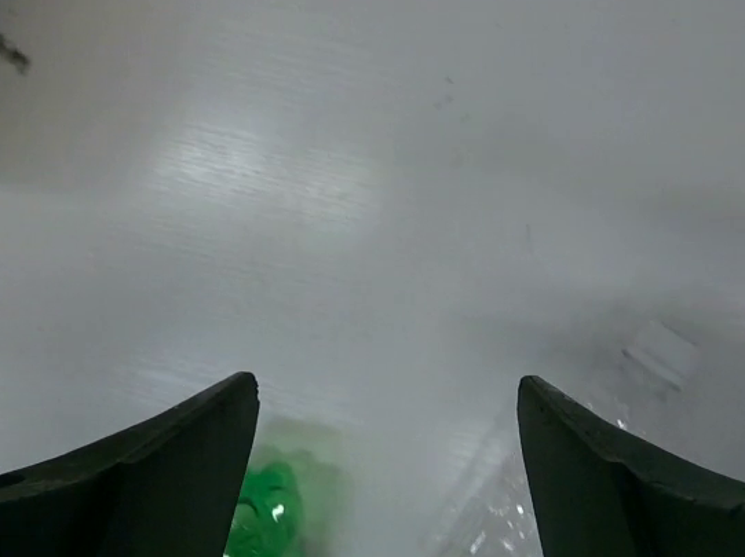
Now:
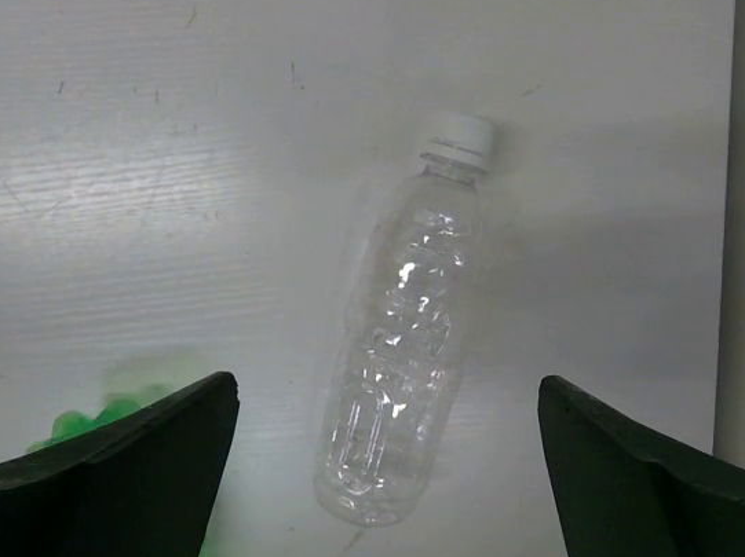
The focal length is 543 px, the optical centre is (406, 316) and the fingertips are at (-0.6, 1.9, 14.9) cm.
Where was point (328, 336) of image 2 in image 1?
[472, 462]
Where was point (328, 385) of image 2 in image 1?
[457, 505]
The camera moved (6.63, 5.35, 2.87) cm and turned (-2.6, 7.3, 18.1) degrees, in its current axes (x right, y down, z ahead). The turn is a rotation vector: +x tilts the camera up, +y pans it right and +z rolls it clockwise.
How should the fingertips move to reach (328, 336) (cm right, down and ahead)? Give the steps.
Same point in image 1: (472, 462)
Lens distortion: small
Without the rotation = (472, 462) rotated by (2.6, -7.3, -18.1) degrees = (441, 418)
Shift in x = 441 − 328 = 113 px
Pixels from centre = 441 − 406 = 35 px
Depth = (focal length × move right − pixels from centre × move ahead) / shift = (543 × 6.63 − 35 × 2.87) / 113 = (3600.09 − 100.45) / 113 = 3499.64 / 113 = 31.0 cm
Right of the camera = (x − centre x) × depth / focal length = (328 − 406) × 31.0 / 543 = -4.5 cm
Down from the camera = (y − centre y) × depth / focal length = (336 − 316) × 31.0 / 543 = 1.1 cm
From the fingertips = (right, down, depth) − fingertips = (-4.5, 1.1, 31.0) − (-0.6, 1.9, 14.9) = (-3.9, -0.8, 16.1) cm
Between the fingers? no
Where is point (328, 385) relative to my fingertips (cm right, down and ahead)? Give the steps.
Same point in image 1: (457, 505)
Lens distortion: small
Without the rotation = (457, 505) rotated by (2.6, -7.3, -18.1) degrees = (440, 463)
Shift in x = 440 − 328 = 112 px
Pixels from centre = 440 − 406 = 34 px
Depth = (focal length × move right − pixels from centre × move ahead) / shift = (543 × 6.63 − 34 × 2.87) / 112 = (3600.09 − 97.58) / 112 = 3502.51 / 112 = 31.3 cm
Right of the camera = (x − centre x) × depth / focal length = (328 − 406) × 31.3 / 543 = -4.5 cm
Down from the camera = (y − centre y) × depth / focal length = (385 − 316) × 31.3 / 543 = 4.0 cm
From the fingertips = (right, down, depth) − fingertips = (-4.5, 4.0, 31.3) − (-0.6, 1.9, 14.9) = (-3.9, 2.1, 16.4) cm
Between the fingers? no
